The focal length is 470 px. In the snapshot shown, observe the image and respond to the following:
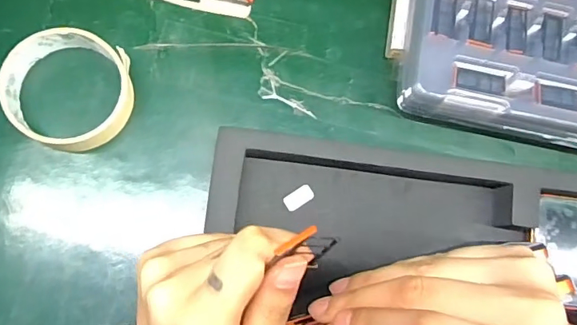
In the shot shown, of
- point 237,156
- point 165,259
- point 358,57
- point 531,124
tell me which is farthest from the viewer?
point 358,57

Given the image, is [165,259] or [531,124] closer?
[165,259]

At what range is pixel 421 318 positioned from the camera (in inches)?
6.55

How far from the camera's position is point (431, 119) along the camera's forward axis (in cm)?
35.0

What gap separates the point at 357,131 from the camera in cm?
35.9

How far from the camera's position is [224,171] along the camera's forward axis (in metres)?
0.301

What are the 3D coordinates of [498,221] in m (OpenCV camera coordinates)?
(0.152, 0.043, 0.340)

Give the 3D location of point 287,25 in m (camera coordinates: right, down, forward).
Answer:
(-0.001, -0.108, 0.370)

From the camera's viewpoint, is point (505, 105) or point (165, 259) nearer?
point (165, 259)

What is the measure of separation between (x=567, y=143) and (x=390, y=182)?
14.5 cm

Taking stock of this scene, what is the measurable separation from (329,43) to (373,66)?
3.9 centimetres

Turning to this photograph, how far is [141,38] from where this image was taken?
0.353 metres

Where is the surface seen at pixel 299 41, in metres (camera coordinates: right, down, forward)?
(0.008, -0.094, 0.368)

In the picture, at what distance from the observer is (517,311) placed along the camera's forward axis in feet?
0.599

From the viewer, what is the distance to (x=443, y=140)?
1.201 ft

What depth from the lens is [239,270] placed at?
7.31 inches

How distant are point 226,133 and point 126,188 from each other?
0.086m

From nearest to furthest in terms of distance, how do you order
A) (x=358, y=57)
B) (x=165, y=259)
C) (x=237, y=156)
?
(x=165, y=259)
(x=237, y=156)
(x=358, y=57)

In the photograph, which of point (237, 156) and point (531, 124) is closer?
point (237, 156)

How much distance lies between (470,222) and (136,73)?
26.8 centimetres

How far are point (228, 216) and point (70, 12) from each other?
20.3 centimetres

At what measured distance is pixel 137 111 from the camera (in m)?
0.342

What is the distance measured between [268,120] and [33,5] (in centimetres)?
19.5
